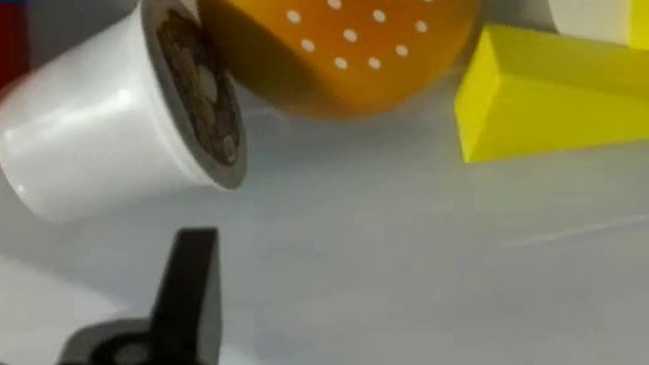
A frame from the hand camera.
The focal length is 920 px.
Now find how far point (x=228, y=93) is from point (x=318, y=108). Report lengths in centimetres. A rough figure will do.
Around 2 cm, point to point.
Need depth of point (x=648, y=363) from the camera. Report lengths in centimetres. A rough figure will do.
Around 30 cm.
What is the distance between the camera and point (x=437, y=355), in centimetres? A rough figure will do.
Depth: 30 cm.
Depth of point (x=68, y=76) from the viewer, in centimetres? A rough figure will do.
Close to 20 cm.
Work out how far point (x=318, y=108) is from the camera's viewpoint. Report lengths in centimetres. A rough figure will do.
23 cm.
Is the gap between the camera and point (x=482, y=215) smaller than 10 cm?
no
